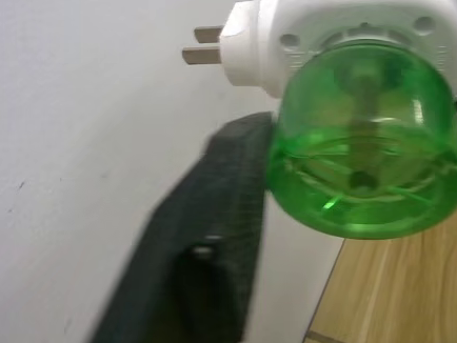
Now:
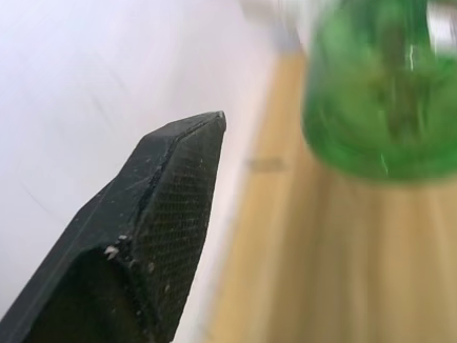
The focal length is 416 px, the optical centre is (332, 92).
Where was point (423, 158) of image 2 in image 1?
moved
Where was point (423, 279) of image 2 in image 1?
out of view
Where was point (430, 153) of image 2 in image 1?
moved
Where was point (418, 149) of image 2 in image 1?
moved
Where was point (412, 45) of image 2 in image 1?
moved
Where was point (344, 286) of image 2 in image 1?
out of view
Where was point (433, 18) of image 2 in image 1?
moved
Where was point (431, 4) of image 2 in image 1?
moved
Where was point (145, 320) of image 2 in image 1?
on the gripper
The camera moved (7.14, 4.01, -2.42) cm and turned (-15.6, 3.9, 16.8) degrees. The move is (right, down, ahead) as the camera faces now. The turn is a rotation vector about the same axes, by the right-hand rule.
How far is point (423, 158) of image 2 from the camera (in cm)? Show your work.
Same point in image 1: it moved, so can't triangulate
Depth by eye ~ 9.7 cm
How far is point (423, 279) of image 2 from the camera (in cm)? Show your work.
Same point in image 1: out of view, so can't triangulate
Depth by eye ~ 32.6 cm
